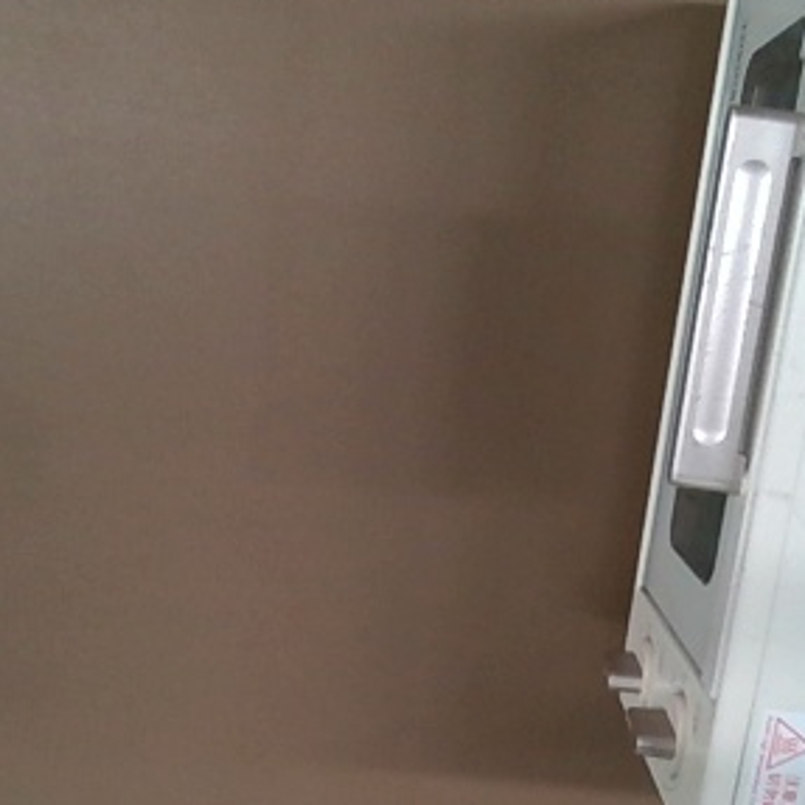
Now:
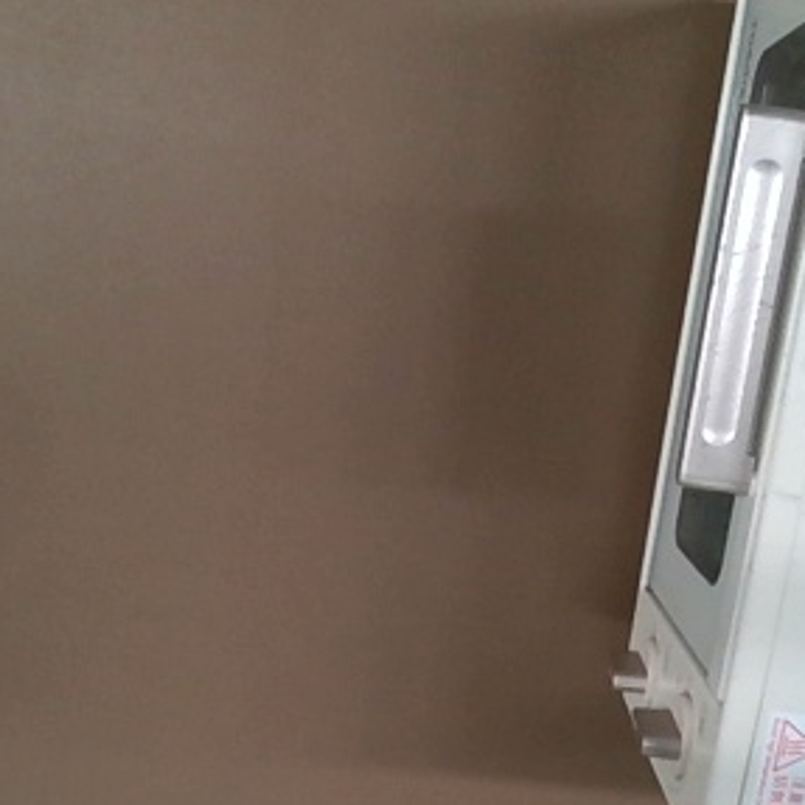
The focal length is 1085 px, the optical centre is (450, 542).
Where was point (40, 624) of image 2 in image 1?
[38, 628]
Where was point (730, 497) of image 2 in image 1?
[722, 497]
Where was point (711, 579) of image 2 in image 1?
[704, 578]
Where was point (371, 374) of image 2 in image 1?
[366, 377]
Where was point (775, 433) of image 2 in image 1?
[766, 432]
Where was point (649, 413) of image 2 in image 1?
[643, 414]
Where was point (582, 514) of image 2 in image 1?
[577, 515]
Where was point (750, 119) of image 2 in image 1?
[738, 120]
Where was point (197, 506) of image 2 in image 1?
[194, 509]
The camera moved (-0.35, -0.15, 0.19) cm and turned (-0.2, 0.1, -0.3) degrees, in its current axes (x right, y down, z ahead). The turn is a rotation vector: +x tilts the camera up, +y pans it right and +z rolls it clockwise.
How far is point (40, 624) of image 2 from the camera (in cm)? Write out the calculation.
Match in image 1: (38, 628)
Lens distortion: small
With the camera's turn undone = (38, 628) rotated by (0.2, -0.1, 0.3) degrees = (36, 622)
Shift in x = 36 - 40 = -4 px, too small to triangulate
Estimated depth ≈ 59.9 cm
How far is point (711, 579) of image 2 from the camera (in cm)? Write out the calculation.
Match in image 1: (704, 578)
Lens distortion: small
With the camera's turn undone = (704, 578) rotated by (0.2, -0.1, 0.3) degrees = (702, 576)
Shift in x = 702 - 711 = -9 px, too small to triangulate
Estimated depth ≈ 43.7 cm
